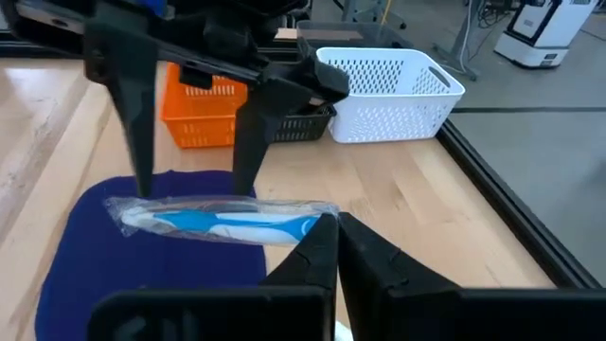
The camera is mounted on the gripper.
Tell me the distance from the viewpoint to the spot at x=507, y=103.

Approximately 247.5 cm.

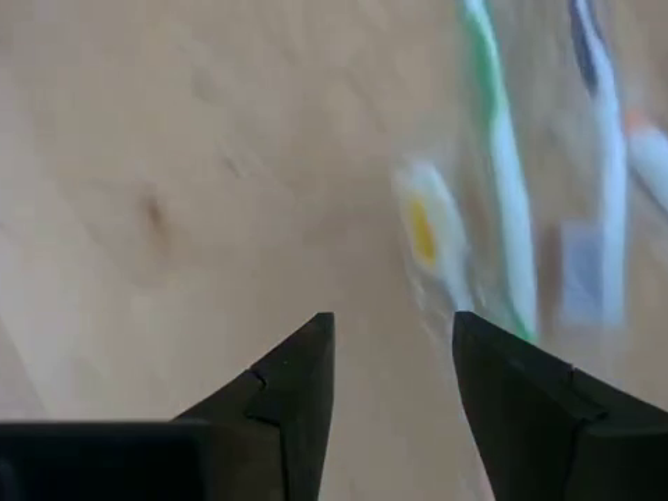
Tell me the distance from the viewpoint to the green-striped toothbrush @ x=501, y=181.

Approximately 13.1 cm.

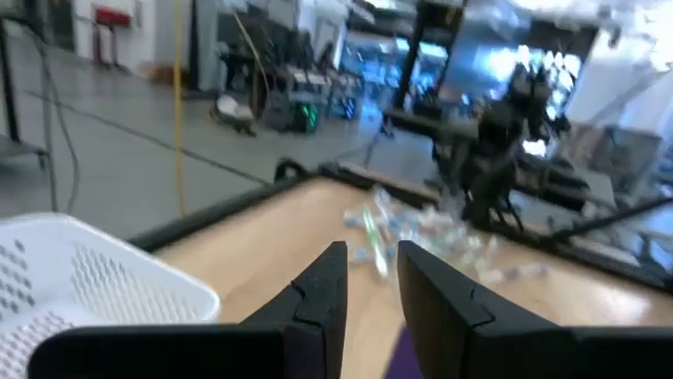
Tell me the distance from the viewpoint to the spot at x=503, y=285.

Approximately 51.2 cm.

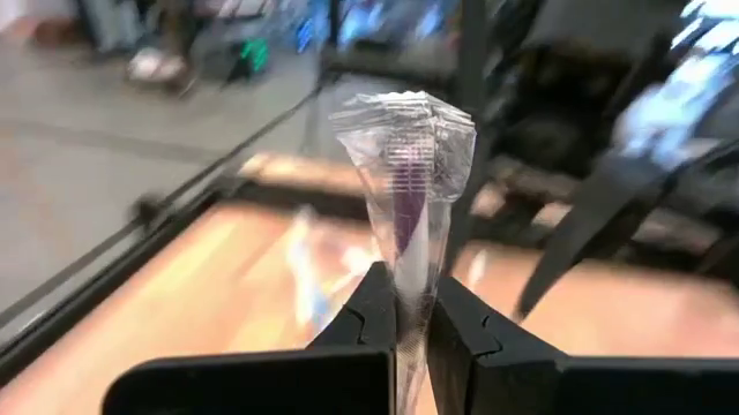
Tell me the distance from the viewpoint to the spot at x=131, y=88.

Approximately 410.6 cm.

